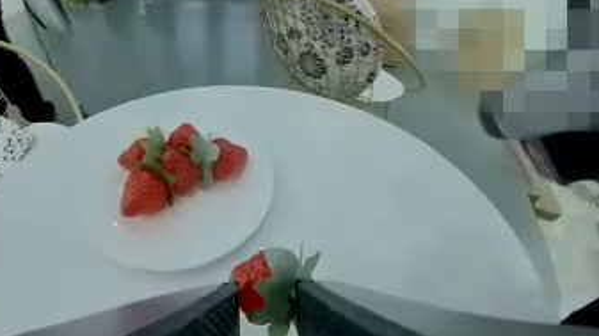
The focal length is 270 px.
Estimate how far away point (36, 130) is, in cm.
48.4
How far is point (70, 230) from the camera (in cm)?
16.8
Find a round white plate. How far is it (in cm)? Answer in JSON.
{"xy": [201, 226], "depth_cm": 17.8}
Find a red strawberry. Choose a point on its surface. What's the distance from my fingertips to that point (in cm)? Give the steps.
Where the fingertips would meet: at (281, 275), depth ≈ 11.0 cm
Red strawberry: at (175, 162), depth ≈ 19.0 cm
Forward = object depth − fingertip depth = 19.0 − 11.0 = 8.0 cm
Right of the fingertips ≈ -7.2 cm
Down from the fingertips ≈ -4.6 cm
Distance = √(forward² + right² + down²) = √(8.0² + (-7.2)² + (-4.6)²) = 11.7 cm
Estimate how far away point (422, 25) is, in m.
2.527
